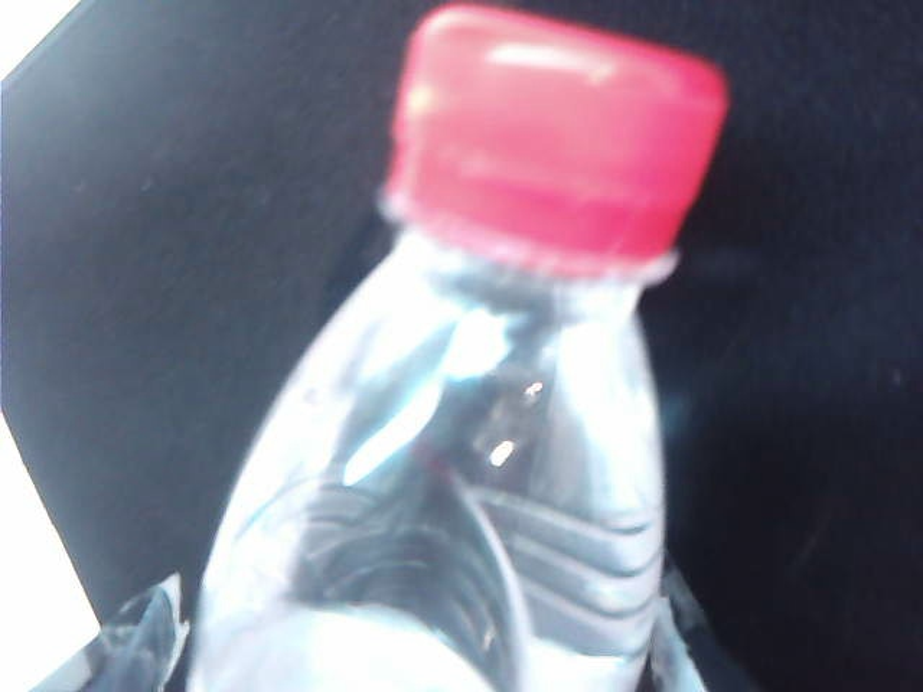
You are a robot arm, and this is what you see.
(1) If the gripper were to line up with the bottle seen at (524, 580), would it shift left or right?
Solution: right
